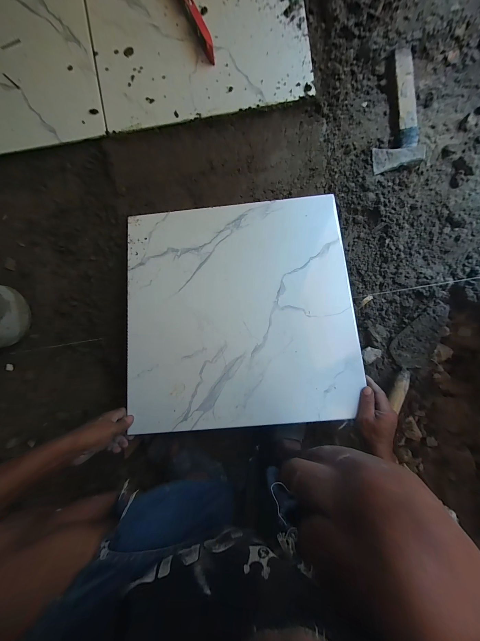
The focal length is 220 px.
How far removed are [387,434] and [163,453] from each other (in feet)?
1.592

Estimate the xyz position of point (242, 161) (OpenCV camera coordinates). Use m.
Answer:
(0.006, -0.382, 0.534)

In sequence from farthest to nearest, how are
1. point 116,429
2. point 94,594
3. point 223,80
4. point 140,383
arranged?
point 223,80 > point 140,383 > point 116,429 > point 94,594

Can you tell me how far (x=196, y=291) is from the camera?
49.8cm

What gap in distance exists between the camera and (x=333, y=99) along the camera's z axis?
52.9 centimetres

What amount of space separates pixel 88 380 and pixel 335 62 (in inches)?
39.57

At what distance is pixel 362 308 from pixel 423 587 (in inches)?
18.72

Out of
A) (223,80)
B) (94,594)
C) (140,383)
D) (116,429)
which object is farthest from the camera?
(223,80)

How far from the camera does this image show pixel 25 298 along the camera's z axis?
58.2 centimetres

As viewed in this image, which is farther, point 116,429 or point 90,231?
point 90,231

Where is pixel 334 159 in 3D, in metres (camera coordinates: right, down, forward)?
(0.226, -0.386, 0.531)

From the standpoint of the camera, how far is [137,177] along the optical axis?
0.543 m

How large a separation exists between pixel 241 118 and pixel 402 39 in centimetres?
41.8

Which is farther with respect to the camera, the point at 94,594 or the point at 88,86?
the point at 88,86

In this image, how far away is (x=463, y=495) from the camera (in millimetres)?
559

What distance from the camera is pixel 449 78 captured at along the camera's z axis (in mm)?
515

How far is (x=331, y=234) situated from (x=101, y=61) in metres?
0.691

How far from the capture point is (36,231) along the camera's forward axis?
0.565 m

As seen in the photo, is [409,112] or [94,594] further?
[409,112]

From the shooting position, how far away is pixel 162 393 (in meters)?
0.465

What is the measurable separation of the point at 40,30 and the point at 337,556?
110.4 cm

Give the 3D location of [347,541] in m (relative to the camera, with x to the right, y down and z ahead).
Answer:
(0.089, 0.182, 0.183)

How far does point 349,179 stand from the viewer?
530mm
